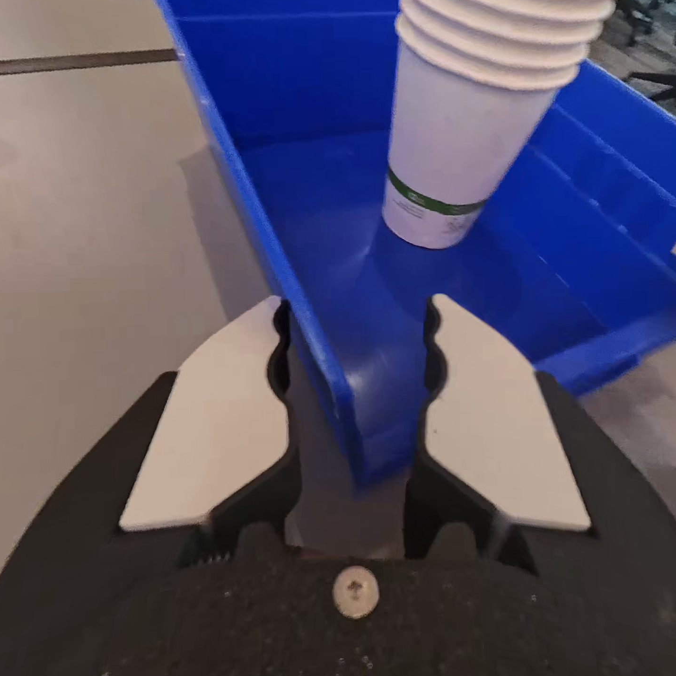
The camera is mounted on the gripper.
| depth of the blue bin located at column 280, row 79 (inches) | 11.0 |
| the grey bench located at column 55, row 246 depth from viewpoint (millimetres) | 234 |
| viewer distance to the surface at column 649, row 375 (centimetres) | 21.7 |
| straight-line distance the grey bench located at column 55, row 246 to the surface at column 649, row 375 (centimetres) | 36.1 |
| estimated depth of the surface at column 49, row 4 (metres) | 0.394 |
